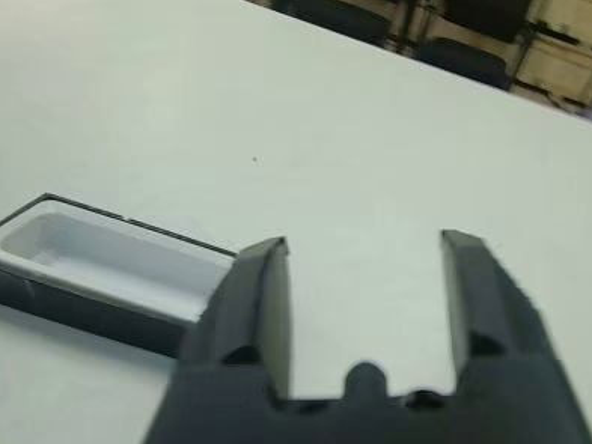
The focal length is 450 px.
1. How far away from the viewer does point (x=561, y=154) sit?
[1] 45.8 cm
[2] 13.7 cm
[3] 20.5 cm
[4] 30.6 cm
[1]
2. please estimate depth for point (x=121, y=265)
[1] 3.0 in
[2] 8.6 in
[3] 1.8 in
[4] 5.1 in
[2]
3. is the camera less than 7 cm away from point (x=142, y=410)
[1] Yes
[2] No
[2]
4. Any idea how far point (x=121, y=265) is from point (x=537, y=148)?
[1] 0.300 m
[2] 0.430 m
[2]
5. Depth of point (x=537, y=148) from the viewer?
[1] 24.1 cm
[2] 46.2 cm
[2]
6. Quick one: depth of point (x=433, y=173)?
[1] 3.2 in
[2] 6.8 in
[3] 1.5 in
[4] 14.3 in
[4]
